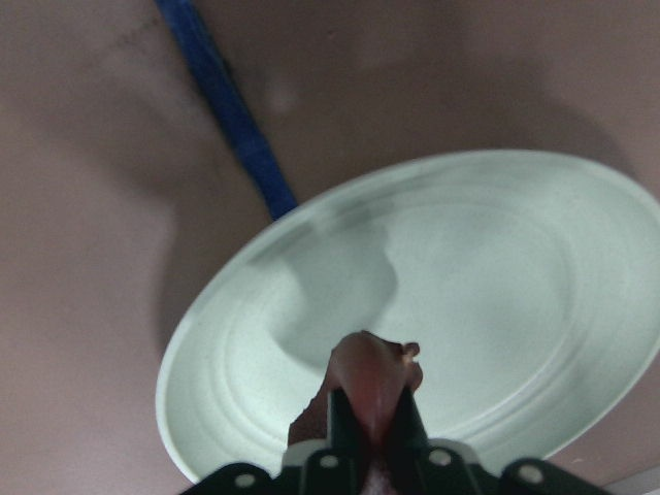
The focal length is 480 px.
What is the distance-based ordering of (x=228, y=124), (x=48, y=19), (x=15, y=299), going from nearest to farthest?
(x=48, y=19), (x=228, y=124), (x=15, y=299)

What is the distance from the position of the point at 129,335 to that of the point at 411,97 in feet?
0.411

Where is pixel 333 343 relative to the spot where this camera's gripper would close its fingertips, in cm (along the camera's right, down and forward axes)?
(-1.2, -2.0, 2.8)

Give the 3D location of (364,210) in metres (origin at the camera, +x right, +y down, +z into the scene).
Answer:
(0.009, -0.011, 0.151)

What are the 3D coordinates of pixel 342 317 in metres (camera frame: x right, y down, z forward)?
(0.003, 0.027, 0.180)

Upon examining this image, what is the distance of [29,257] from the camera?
14.3cm

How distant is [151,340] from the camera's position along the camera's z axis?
17.3 cm

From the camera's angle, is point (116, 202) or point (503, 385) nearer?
point (116, 202)

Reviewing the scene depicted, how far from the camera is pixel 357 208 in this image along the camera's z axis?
0.148m

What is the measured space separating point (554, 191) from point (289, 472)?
11.8cm

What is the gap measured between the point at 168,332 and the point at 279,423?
0.070 m

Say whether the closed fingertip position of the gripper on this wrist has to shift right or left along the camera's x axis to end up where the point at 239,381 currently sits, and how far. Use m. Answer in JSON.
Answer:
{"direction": "left", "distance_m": 0.049}

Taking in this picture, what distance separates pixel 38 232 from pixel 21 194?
13 millimetres

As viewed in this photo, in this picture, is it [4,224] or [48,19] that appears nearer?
[48,19]

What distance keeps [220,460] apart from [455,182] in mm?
144

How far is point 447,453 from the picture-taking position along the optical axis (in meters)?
0.115

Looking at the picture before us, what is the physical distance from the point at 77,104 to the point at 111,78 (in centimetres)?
1.1

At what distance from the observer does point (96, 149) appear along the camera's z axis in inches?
5.04

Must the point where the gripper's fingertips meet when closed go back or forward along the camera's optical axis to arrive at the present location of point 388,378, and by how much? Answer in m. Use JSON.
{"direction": "back", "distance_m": 0.022}

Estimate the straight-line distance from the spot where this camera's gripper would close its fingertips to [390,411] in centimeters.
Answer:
2.9

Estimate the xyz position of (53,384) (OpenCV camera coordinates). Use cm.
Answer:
(-10.4, 5.1, 17.6)

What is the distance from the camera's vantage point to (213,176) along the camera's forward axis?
0.140m

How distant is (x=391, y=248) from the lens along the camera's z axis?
0.165 metres

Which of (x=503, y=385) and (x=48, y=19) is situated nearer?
(x=48, y=19)

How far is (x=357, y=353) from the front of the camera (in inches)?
5.75

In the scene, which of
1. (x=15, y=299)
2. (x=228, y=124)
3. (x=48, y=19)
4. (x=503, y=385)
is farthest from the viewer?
(x=503, y=385)

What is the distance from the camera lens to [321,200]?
0.122m
